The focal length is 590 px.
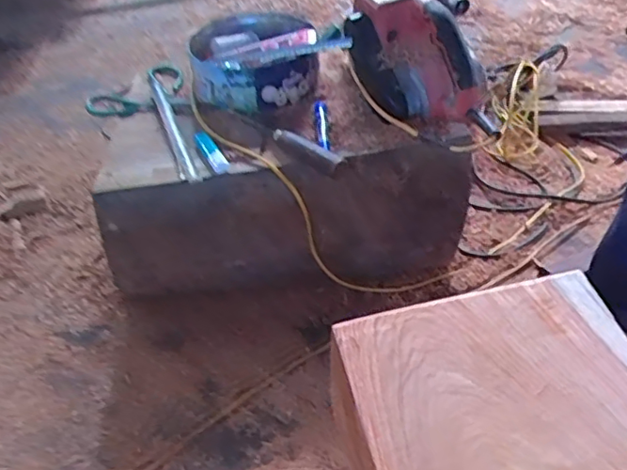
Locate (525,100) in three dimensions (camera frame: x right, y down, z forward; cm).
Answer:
(50.6, -32.2, 140.7)

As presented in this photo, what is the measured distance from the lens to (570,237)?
3.604ft

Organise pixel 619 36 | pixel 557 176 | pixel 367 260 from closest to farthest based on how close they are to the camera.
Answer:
pixel 367 260 → pixel 557 176 → pixel 619 36

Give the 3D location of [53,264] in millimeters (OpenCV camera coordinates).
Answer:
(-470, 53, 1065)

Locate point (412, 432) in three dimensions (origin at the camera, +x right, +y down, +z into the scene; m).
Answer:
(0.080, 0.160, 0.478)

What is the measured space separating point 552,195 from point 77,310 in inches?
36.14

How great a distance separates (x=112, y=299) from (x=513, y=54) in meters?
1.276

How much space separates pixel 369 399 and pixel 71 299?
0.684 m

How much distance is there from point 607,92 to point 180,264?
1.175 metres

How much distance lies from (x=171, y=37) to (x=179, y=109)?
0.860 m

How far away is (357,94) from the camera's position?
1.036 metres

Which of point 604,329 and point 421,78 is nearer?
point 604,329

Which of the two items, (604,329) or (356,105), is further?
(356,105)

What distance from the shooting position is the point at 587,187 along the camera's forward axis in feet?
3.958

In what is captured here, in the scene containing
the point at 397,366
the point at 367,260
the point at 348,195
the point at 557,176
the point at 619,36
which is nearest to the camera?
the point at 397,366

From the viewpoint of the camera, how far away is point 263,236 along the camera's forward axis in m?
0.915

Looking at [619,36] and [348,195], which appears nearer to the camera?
[348,195]

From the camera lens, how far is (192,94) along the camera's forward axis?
1016 millimetres

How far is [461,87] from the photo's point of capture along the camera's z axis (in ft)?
2.903

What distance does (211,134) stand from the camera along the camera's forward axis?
3.024ft

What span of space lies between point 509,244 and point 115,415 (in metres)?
0.722

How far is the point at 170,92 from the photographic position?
103.8cm

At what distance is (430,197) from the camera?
36.65 inches
